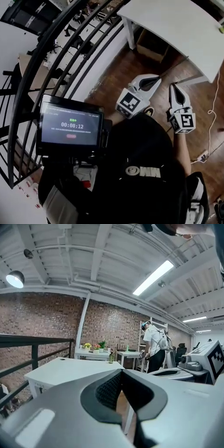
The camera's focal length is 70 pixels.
Depth reading at the point at x=89, y=328?
A: 12.9 feet
B: 24.6 feet
C: 6.8 feet
=> C: 6.8 feet
Please tell me the depth of the bottle @ x=110, y=357 as seen from the camera.
A: 2.8 feet
B: 4.2 feet
=> A: 2.8 feet
Estimate depth: the point at x=177, y=340.
A: 23.1 feet
B: 10.8 feet
=> B: 10.8 feet
